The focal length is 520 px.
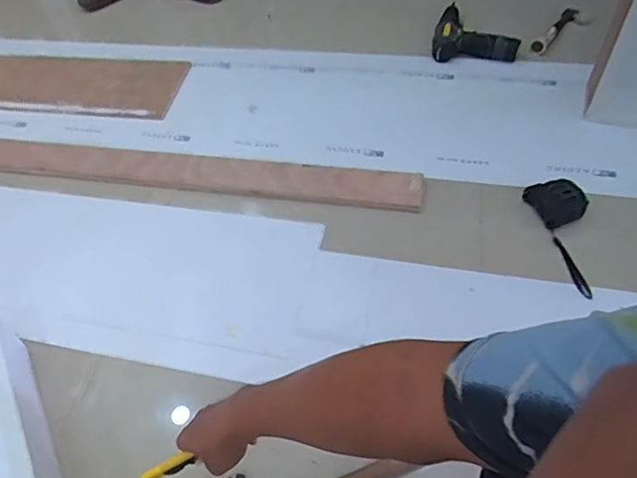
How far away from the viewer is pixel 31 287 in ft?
3.007

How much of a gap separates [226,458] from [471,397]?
0.309 metres

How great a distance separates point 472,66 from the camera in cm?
113.5

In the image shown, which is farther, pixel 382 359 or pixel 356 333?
pixel 356 333

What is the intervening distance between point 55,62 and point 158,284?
0.754m

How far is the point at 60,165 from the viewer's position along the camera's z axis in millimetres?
1080

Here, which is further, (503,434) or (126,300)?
(126,300)

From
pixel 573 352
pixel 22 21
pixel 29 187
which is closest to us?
pixel 573 352

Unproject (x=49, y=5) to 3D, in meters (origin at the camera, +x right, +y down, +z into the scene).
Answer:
(-0.858, -0.743, 1.628)

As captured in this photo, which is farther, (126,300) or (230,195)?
(230,195)

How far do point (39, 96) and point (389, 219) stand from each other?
932 mm

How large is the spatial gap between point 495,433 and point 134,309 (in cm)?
72.6

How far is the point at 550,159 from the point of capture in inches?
44.81

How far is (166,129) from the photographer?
113.2cm

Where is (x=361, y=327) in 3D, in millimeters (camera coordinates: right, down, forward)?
(67, 139, 814)

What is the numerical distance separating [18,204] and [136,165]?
24.3cm

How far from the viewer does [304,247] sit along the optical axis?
0.906 meters

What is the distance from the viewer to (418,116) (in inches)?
46.93

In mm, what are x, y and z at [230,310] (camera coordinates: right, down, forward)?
(-146, 118, 846)

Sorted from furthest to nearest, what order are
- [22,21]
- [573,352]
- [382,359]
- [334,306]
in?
1. [22,21]
2. [334,306]
3. [382,359]
4. [573,352]

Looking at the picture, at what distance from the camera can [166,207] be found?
3.259 feet

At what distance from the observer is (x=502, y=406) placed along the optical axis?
0.281 m

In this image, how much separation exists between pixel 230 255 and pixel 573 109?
74.2cm
